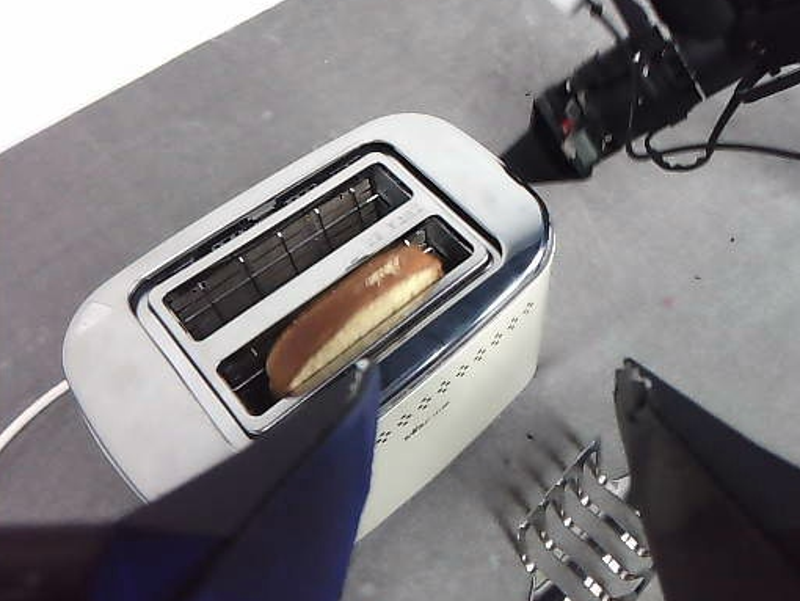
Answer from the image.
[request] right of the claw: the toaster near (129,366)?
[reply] no
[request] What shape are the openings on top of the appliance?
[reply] They are long, narrow rectangles.
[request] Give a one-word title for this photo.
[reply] Breakfast
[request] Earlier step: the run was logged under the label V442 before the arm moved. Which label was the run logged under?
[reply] V442
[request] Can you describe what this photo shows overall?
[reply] A pale two-slot toaster sits on a grey surface, with a piece of bread in one slot and the other slot empty. Dark gripper fingers reach in from the bottom edge, near a shiny metal rack. Part of a black robot arm with cables is at the upper right.
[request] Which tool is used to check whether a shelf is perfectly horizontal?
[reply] A spirit level
